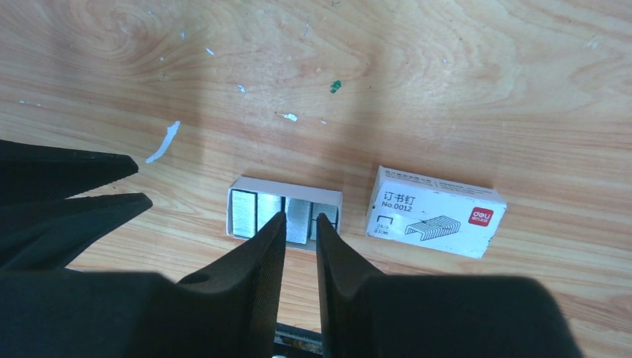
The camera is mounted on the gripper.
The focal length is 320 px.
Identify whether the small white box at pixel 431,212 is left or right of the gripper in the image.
Right.
